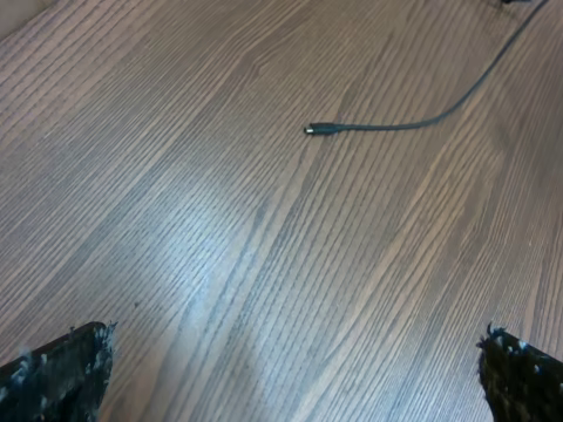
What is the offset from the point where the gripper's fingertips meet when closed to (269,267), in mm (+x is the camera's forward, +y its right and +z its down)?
(234, -14, 15)

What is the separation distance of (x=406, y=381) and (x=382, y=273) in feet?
0.316

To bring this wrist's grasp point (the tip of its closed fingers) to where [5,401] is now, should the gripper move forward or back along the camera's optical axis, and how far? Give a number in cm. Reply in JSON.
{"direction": "back", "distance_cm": 3.0}

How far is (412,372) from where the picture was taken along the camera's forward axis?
1.093ft

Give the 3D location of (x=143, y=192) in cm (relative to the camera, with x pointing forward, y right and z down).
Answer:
(32.1, -11.4, -1.5)

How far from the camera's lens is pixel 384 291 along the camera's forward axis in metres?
0.348

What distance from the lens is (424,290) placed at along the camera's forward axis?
1.174 ft

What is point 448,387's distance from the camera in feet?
1.106

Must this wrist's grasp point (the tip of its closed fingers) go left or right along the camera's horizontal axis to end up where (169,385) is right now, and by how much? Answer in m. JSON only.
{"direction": "left", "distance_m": 0.087}

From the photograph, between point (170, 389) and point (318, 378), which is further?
point (318, 378)

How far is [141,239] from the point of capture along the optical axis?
31.1 cm

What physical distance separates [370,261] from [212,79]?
0.227 m

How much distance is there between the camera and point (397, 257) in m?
0.360

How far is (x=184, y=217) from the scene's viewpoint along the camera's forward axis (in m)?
0.323

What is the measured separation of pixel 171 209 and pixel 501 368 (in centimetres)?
28.0

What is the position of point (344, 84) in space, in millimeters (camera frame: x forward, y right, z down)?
(399, 67, -133)

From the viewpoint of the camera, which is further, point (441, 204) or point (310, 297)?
point (441, 204)

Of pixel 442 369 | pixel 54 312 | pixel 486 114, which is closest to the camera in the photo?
pixel 54 312

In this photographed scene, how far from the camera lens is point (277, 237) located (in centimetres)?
33.8

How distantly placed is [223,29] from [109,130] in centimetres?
15.2

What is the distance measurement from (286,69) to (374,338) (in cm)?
27.3

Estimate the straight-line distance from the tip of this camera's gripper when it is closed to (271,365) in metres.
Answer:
0.231

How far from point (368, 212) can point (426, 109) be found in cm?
14.8

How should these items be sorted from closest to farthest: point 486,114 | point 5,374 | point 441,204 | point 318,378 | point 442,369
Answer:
point 5,374
point 318,378
point 442,369
point 441,204
point 486,114

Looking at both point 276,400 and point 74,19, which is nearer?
point 276,400

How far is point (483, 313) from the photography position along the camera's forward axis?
366mm

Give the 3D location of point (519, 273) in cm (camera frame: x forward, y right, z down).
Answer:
(39.0, 25.2, 6.7)
